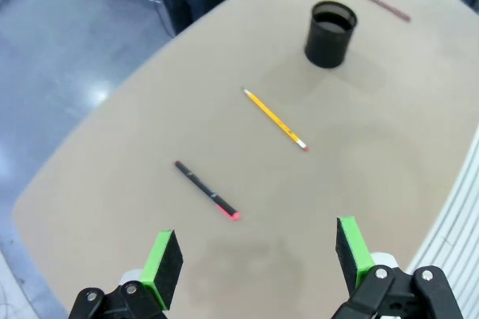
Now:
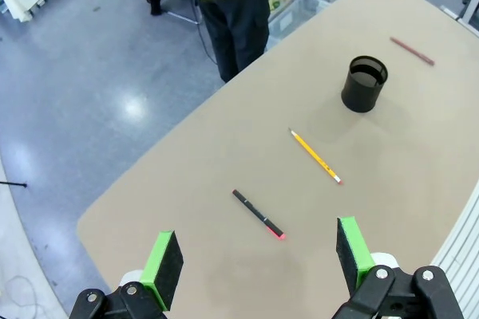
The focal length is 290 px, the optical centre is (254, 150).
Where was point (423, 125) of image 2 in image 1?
[402, 83]
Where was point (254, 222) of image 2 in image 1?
[201, 199]
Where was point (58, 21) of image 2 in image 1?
[22, 8]
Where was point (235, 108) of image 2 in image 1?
[180, 67]
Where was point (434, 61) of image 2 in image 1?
[410, 16]
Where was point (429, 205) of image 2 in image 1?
[415, 174]
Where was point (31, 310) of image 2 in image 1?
[2, 310]
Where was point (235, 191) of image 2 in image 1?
[177, 163]
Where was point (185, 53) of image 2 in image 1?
[147, 32]
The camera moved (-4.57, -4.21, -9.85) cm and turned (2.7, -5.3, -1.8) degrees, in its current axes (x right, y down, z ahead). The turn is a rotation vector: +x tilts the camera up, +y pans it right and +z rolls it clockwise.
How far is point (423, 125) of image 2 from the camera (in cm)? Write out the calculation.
In image 1: (402, 83)
Lens distortion: too large to triangulate
Depth ≈ 59.0 cm
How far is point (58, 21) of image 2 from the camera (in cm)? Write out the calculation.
In image 1: (22, 8)
Lens distortion: too large to triangulate
Depth ≈ 240.8 cm
